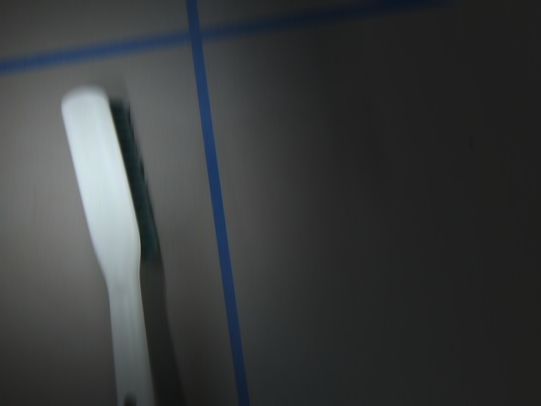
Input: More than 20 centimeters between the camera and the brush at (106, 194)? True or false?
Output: true
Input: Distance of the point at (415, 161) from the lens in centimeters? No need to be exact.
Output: 35
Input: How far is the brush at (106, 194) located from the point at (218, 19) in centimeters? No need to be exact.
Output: 19
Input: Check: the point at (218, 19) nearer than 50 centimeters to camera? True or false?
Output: true
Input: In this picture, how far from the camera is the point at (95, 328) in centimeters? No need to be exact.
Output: 36
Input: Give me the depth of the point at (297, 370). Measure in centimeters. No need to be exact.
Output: 35
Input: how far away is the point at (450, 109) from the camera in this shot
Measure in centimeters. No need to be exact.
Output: 35
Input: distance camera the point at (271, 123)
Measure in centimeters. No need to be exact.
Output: 36
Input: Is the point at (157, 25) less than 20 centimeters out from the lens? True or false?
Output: false
